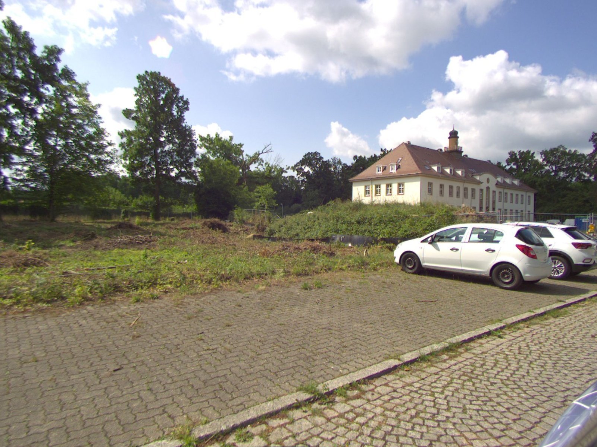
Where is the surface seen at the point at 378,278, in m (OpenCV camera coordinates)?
(2.02, 1.33, 9.44)

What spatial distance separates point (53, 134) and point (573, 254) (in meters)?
44.7

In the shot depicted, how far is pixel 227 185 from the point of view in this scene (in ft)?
193

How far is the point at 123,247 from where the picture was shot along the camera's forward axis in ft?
61.6

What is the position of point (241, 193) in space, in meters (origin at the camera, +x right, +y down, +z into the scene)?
(-9.14, -4.67, 58.99)

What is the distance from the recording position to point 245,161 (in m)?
74.7

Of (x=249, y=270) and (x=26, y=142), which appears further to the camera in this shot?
(x=26, y=142)

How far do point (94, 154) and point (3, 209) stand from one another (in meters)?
11.5

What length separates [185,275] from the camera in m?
7.45

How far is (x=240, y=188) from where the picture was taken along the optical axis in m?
68.7

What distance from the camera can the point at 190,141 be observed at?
179 feet

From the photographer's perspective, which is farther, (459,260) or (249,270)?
(459,260)

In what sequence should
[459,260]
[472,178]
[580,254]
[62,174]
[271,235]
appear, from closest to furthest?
[459,260] → [580,254] → [271,235] → [62,174] → [472,178]

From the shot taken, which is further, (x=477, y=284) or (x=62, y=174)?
(x=62, y=174)

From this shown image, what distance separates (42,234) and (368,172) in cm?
6094

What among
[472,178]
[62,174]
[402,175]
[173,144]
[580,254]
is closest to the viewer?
[580,254]

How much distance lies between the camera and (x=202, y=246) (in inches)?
726

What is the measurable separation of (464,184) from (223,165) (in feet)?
155

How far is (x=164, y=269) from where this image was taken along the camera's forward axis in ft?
29.3

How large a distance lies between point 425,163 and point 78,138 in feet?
185

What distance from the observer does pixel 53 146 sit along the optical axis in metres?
38.0

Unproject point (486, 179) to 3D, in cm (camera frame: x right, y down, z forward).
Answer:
(3976, -895, 7944)

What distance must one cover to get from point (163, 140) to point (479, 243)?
164 feet
